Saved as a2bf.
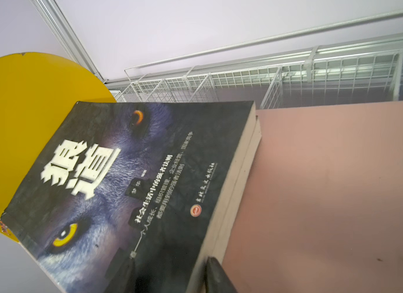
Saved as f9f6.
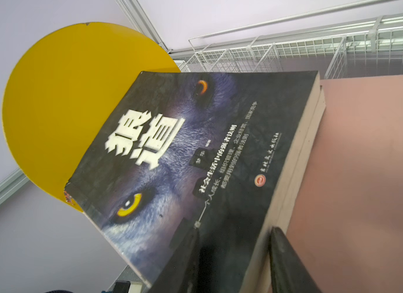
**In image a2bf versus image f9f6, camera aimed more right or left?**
right

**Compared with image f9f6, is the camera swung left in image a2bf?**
no

